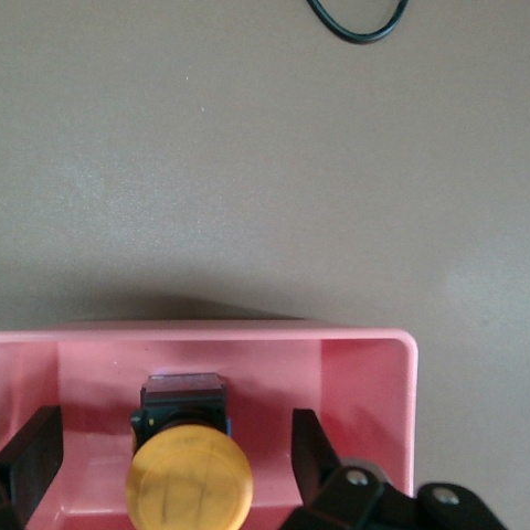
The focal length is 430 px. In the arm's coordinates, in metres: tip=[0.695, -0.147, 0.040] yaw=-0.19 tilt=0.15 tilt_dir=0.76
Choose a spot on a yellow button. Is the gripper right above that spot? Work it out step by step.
Yellow button: pixel (190, 477)
Where the gripper would land: (181, 422)
Error right in the image ≈ 0.002 m
Error up in the image ≈ -0.003 m
Image right, in the arm's axes = (cos(yaw), sin(yaw)) = (cos(-0.19), sin(-0.19)) = (0.982, -0.189)
Image up, in the arm's axes = (-sin(yaw), cos(yaw)) = (0.189, 0.982)
Move = error right * image right + error up * image up = 0.002 * (0.982, -0.189) + (-0.003) * (0.189, 0.982) = (0.001, -0.003) m
Goal = tip + move = (0.695, -0.147) + (0.001, -0.003) = (0.696, -0.150) m
Length of the move = sqrt(0.001^2 + (-0.003)^2) = 0.003 m
Lined up (within 0.02 m)? 0.003 < 0.02, so yes
